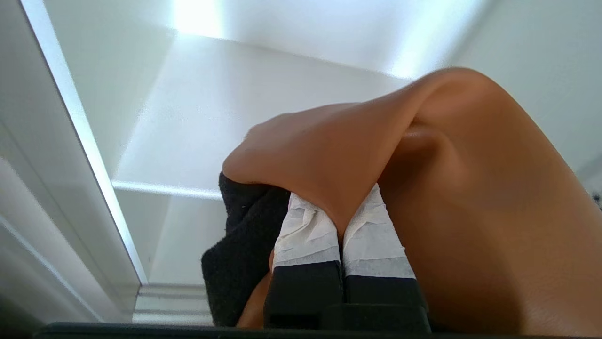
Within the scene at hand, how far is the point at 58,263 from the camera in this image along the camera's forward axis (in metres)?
0.44

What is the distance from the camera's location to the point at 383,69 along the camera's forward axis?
81.8cm

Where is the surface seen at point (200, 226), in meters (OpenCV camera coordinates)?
(-0.312, 0.159, 0.929)

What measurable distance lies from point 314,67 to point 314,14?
123 mm

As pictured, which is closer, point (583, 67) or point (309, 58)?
point (583, 67)

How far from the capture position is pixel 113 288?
628 mm

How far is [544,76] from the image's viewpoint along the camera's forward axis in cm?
50.8

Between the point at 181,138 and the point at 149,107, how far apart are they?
0.327 ft

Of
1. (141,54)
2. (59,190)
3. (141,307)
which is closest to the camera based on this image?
(59,190)

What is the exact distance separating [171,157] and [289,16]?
426 millimetres

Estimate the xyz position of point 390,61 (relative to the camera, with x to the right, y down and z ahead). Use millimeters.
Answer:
(233, -296, 801)

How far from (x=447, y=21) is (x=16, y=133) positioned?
0.83 metres

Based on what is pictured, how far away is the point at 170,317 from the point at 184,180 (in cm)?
46.7

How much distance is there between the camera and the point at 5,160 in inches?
11.59

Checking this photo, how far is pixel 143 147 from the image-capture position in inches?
20.69

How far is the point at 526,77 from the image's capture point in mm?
542

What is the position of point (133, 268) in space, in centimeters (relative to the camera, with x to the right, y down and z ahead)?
(-39.7, 22.2, 71.1)

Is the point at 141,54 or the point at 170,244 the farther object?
the point at 170,244

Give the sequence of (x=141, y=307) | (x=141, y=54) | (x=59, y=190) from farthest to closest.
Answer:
(x=141, y=307) > (x=141, y=54) > (x=59, y=190)

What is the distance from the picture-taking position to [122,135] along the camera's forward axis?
0.51 meters

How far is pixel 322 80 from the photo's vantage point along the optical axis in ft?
2.46

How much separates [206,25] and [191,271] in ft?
2.11

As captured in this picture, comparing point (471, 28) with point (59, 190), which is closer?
point (59, 190)
